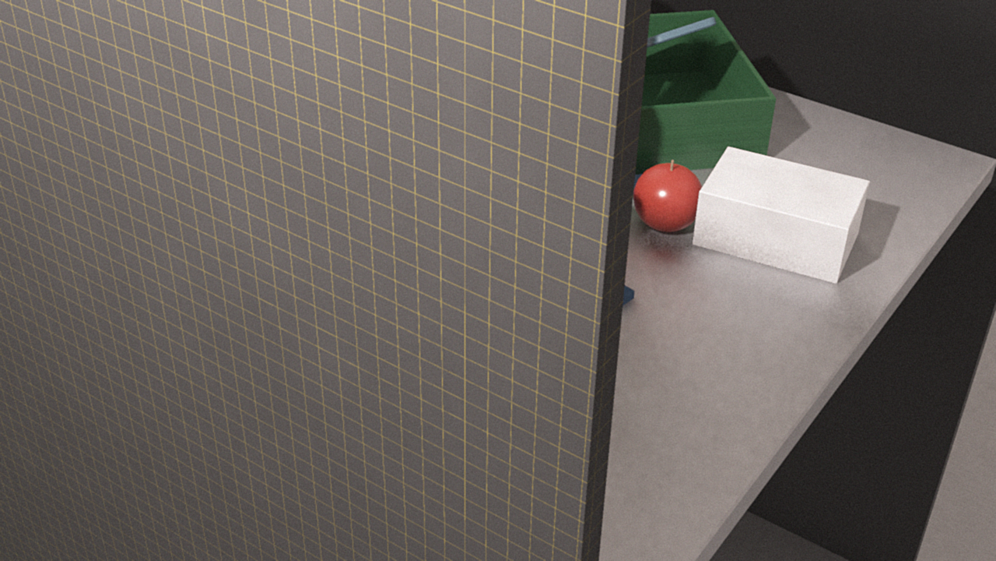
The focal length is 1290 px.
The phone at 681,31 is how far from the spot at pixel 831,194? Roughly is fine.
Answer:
22 cm.
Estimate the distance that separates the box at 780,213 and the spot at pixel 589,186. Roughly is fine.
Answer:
64 cm.
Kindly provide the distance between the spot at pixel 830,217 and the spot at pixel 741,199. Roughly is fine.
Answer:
8 cm.
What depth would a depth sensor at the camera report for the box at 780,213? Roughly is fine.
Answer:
113 cm.
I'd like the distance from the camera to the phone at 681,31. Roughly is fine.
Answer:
124 cm.
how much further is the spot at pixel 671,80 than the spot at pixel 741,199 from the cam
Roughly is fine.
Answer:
29 cm.
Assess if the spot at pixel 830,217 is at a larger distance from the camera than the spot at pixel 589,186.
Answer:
Yep.
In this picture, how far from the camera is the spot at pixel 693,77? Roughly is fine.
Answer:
144 cm.
